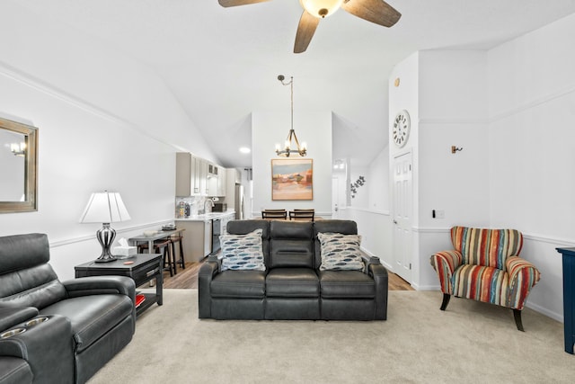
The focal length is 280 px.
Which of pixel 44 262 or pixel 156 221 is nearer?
pixel 44 262

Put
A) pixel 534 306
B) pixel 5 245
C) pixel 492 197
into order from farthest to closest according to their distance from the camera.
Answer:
1. pixel 492 197
2. pixel 534 306
3. pixel 5 245

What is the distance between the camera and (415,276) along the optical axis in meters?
3.87

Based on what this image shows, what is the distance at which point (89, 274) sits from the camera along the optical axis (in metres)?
2.73

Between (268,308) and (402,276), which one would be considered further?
(402,276)

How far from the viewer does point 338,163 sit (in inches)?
396

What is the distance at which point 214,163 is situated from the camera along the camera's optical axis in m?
7.50

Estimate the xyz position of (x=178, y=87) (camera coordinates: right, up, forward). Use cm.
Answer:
(-205, 196, 533)

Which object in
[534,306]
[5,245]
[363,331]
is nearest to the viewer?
[5,245]

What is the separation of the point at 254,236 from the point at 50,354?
1963mm

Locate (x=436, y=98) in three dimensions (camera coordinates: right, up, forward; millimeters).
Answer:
(2017, 1268, 3842)

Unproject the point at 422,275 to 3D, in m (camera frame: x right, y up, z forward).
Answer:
(1.82, -1.12, 3.80)

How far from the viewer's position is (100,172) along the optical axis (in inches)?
136

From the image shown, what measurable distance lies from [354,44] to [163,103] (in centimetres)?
342

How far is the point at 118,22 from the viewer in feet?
10.6

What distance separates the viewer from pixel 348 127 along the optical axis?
6762mm

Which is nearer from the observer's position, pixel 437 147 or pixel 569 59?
pixel 569 59

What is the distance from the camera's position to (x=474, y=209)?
12.5 feet

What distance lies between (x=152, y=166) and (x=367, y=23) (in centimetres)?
383

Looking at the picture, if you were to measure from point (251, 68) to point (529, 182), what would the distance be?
4161 millimetres

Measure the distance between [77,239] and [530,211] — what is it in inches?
200

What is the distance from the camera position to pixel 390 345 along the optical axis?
2.34m

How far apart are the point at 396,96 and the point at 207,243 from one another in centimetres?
431
